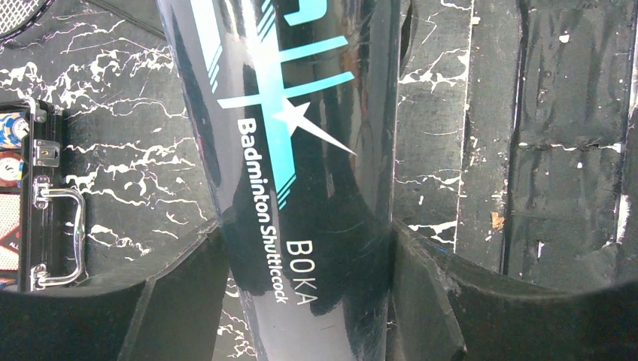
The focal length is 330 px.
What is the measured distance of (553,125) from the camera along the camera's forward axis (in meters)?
0.23

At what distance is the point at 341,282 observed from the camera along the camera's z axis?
105 mm

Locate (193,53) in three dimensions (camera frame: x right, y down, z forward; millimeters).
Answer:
(-28, -30, 75)

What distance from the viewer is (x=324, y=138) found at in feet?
0.27

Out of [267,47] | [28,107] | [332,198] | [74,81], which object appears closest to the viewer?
[267,47]

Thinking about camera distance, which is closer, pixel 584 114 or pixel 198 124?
pixel 198 124

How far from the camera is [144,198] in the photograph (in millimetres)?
341

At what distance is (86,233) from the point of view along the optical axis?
36.6 cm

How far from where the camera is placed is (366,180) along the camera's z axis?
3.63 inches

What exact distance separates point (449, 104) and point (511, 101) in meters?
0.04

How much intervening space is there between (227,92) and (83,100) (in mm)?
389

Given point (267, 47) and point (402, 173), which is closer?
point (267, 47)

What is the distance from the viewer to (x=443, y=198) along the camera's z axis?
24.9 cm

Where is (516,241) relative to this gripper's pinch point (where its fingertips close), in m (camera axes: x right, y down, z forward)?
(0.152, 0.024, 0.089)

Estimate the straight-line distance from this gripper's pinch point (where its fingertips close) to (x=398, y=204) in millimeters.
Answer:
131

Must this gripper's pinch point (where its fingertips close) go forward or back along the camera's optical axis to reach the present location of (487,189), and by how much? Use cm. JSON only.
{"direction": "forward", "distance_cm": 9.5}

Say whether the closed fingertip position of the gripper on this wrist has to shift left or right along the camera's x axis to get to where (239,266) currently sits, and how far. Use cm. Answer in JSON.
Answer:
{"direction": "left", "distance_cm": 2.3}

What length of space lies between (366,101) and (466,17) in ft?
0.72

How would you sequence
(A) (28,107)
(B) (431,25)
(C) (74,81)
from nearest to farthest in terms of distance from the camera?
(B) (431,25), (A) (28,107), (C) (74,81)

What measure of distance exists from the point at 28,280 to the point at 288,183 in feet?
1.30

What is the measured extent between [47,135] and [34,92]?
0.09 m

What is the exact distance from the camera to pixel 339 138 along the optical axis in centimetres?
8.2

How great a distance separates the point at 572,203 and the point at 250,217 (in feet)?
0.78

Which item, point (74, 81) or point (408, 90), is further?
point (74, 81)

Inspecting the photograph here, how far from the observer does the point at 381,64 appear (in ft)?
0.27

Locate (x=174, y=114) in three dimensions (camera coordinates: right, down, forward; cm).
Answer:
(-14.0, -7.1, 33.0)

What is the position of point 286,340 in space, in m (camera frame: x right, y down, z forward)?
(-0.010, 0.057, 0.119)
